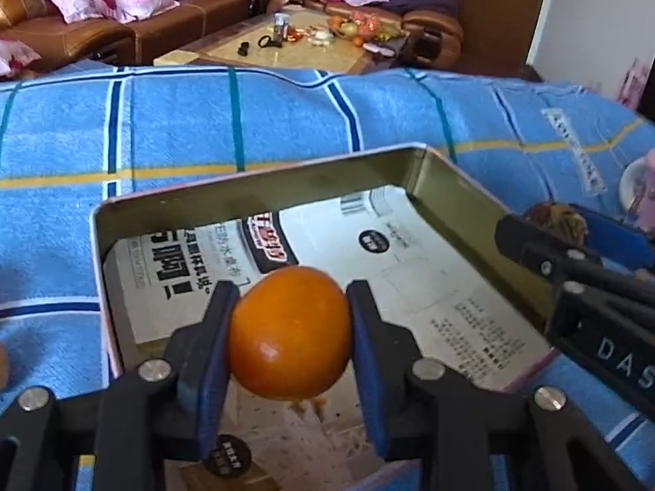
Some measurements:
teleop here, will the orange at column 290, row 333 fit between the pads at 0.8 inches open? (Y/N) N
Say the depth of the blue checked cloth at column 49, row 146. 8.6 inches
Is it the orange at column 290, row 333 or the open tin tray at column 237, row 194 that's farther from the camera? the open tin tray
